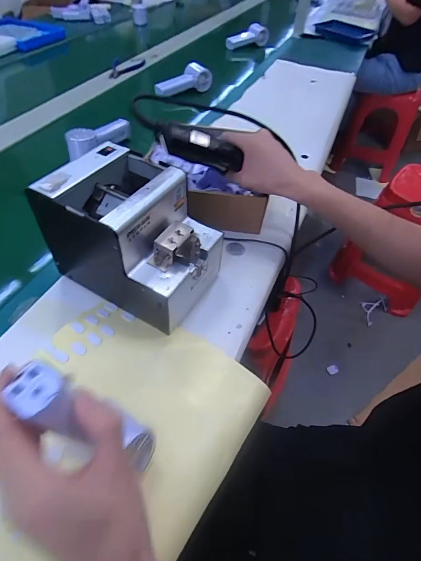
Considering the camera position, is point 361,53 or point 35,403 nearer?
point 35,403

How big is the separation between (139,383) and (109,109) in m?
0.947

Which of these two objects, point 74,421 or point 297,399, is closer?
point 74,421

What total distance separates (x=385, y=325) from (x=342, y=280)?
26.0cm

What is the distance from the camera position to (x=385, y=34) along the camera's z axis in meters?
1.639

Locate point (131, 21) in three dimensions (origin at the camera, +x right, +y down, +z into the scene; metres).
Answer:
(-0.370, -1.213, 1.537)

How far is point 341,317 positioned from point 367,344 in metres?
0.146

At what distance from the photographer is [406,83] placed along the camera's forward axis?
174.5 cm

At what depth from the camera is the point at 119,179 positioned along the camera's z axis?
41.0cm

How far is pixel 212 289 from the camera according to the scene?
1.503 feet

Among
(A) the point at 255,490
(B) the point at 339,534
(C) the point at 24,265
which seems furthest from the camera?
(C) the point at 24,265

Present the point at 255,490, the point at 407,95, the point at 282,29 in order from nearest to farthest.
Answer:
the point at 255,490 → the point at 407,95 → the point at 282,29

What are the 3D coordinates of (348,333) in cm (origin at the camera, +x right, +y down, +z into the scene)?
(56.3, 21.5, 134.2)

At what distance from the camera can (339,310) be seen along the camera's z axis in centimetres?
142.2

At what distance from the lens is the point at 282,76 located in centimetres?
109.2

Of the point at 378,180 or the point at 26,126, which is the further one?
the point at 378,180

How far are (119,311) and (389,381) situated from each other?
1.168 meters

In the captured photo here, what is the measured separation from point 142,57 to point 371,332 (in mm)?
1320

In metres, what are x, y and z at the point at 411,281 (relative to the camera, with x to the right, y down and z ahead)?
(0.264, 0.001, 0.431)

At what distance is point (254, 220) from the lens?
51.5cm

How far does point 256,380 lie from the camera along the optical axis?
1.235 feet

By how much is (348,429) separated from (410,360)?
1006 mm

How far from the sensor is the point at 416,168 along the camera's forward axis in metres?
1.254
